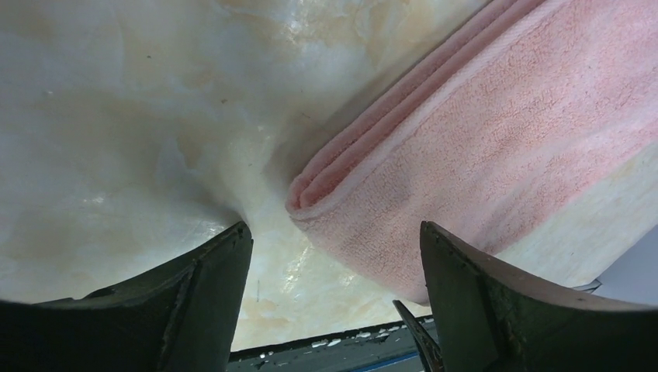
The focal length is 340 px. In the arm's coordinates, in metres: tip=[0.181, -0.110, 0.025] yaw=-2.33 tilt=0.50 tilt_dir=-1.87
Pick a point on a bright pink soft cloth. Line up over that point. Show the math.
Bright pink soft cloth: at (514, 116)
Spot straight below the gripper: (331, 224)
Offset right in the image ≈ 0.105 m
Offset up in the image ≈ 0.032 m
Image right, in the arm's axes = (cos(yaw), sin(yaw)) = (cos(-2.33), sin(-2.33)) = (-0.688, -0.725)
Image up, in the arm's axes = (-sin(yaw), cos(yaw)) = (0.725, -0.688)
Move = offset right × image right + offset up × image up = 0.105 × (-0.688, -0.725) + 0.032 × (0.725, -0.688) = (-0.049, -0.098) m
Goal = tip + move = (0.181, -0.110) + (-0.049, -0.098) = (0.132, -0.208) m
Length of the move = √((-0.049)² + (-0.098)²) = 0.110 m
Already lined up (within 0.02 m)? 0.110 ≥ 0.02, so no
